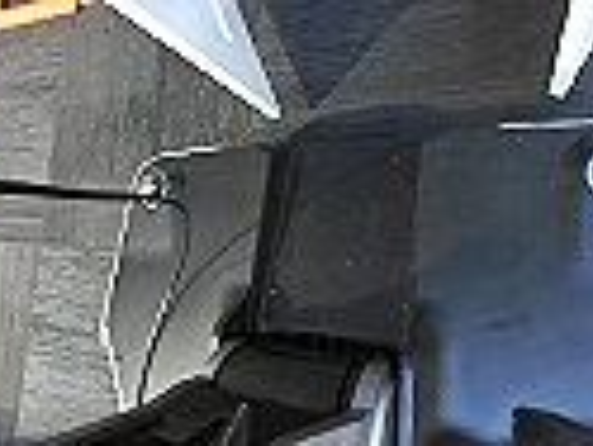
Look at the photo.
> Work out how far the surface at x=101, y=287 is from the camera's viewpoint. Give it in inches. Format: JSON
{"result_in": 37.9}
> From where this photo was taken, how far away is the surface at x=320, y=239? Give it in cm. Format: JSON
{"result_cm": 50.1}
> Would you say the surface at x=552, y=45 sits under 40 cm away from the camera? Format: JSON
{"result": false}
